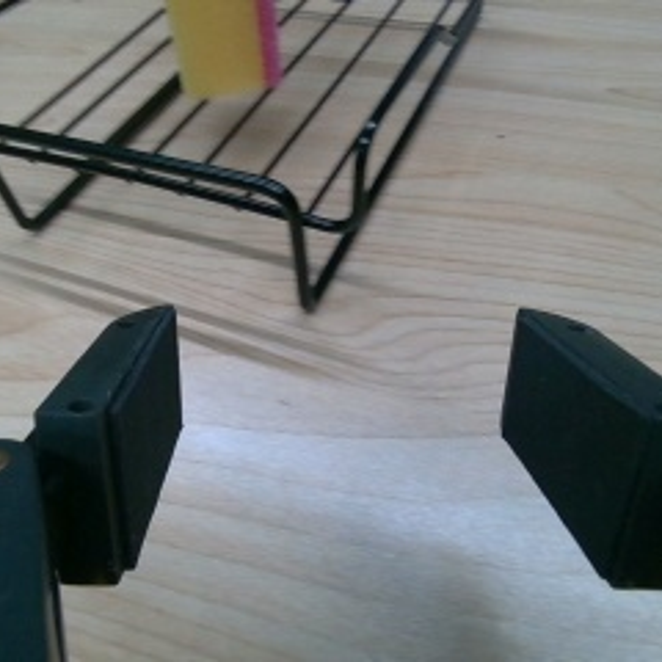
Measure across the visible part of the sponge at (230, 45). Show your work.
Physical size ~ 2.9 cm
Endpoints: (178, 50), (277, 42)
Apparent size = sqrt((277 - 178)**2 + (50 - 42)**2) = 99 px
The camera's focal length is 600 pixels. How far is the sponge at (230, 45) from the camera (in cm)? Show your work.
Distance from the camera = focal length * physical size / apparent size = 600 * 2.9 / 99 = 17.6 cm
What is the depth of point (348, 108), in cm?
24.1
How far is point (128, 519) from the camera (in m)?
0.07
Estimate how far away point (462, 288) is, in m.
0.17
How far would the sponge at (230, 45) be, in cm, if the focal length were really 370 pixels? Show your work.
Distance from the camera = focal length * physical size / apparent size = 370 * 2.9 / 99 = 10.8 cm
